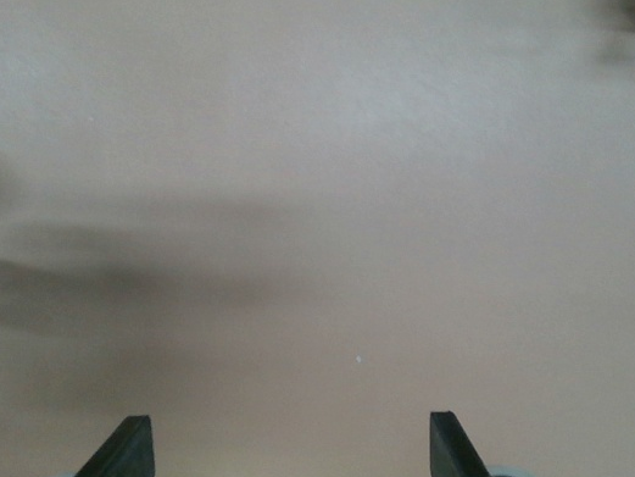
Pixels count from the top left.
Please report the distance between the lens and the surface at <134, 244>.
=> ~587 mm
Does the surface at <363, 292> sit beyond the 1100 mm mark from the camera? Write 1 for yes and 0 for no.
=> 0
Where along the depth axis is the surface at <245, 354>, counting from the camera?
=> ~615 mm
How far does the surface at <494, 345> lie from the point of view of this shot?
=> ~612 mm
